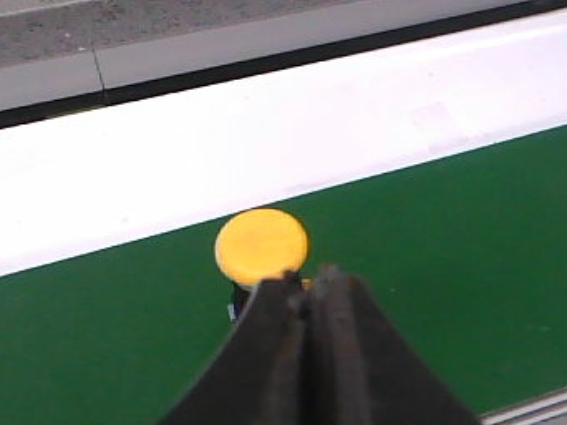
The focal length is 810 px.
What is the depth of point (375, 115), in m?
0.588
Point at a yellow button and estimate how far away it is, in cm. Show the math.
Pixel: (264, 243)
Endpoints: (215, 259), (304, 231)
Size in pixels = √((304 - 215)² + (259 - 231)²) = 93 px
True size ≈ 2.9 cm
Distance from the camera = focal length × true size / size in pixels = 810 × 2.9 / 93 = 25.3 cm
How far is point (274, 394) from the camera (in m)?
0.085
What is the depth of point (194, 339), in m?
0.384
